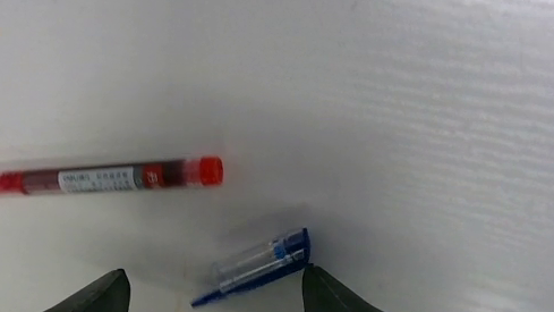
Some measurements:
Q: Please say distance from gripper finger tip until the red pen at (204, 171). In mm, please.
A: The gap is 36 millimeters.
